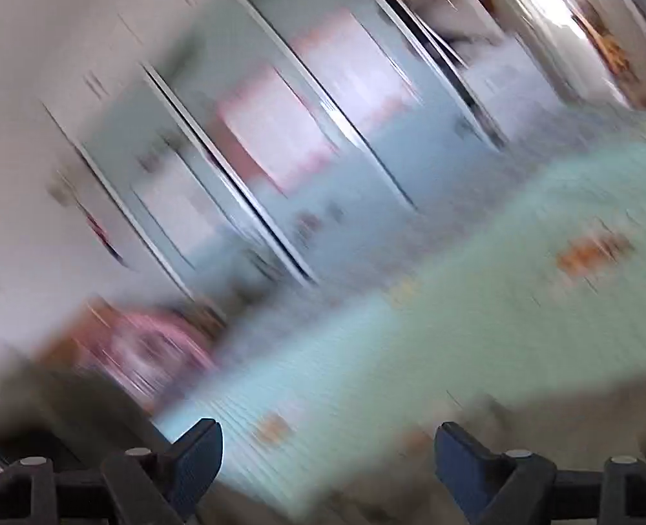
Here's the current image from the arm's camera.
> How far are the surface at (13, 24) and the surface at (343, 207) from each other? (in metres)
About 2.25 meters.
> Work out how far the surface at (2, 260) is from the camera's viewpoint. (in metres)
About 1.90 meters.
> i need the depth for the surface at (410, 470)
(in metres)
About 0.38 meters.
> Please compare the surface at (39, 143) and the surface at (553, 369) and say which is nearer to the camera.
The surface at (553, 369).
